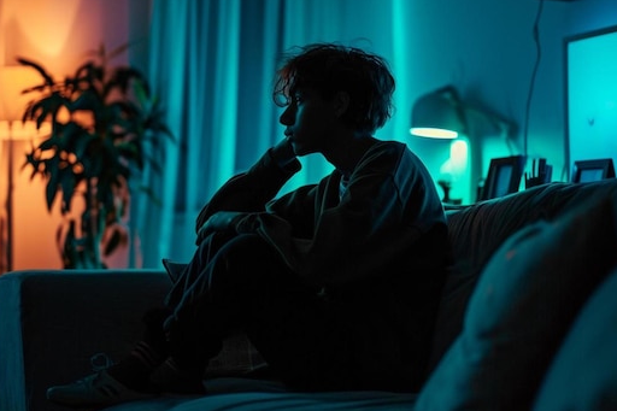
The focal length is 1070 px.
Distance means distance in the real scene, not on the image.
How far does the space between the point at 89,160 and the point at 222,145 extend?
599mm

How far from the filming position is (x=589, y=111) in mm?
3414

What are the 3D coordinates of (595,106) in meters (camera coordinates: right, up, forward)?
(0.91, 0.31, 3.39)

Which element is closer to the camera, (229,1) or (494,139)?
(494,139)

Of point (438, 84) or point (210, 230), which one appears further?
point (438, 84)

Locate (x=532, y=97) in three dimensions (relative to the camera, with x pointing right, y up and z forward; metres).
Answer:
(0.77, 0.38, 3.69)

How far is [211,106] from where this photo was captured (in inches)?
185

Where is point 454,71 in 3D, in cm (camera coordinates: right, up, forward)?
(56, 51, 406)

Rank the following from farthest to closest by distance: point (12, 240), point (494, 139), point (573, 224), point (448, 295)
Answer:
point (12, 240) > point (494, 139) > point (448, 295) > point (573, 224)

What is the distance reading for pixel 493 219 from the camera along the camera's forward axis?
2.07 m

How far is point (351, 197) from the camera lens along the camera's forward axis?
2.04m

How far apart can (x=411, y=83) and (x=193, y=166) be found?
40.4 inches

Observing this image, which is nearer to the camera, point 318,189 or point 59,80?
point 318,189

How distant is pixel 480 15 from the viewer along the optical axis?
395cm

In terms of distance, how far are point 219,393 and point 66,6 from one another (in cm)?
319

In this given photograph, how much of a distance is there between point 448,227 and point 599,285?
1.17 m

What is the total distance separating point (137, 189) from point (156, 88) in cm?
46

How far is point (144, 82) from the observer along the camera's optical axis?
471 centimetres

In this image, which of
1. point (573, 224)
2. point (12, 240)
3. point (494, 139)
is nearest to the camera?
point (573, 224)

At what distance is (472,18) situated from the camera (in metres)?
3.98

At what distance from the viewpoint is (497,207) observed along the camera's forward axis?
2.09m

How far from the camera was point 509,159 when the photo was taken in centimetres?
353

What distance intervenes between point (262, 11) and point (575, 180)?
1.99 meters
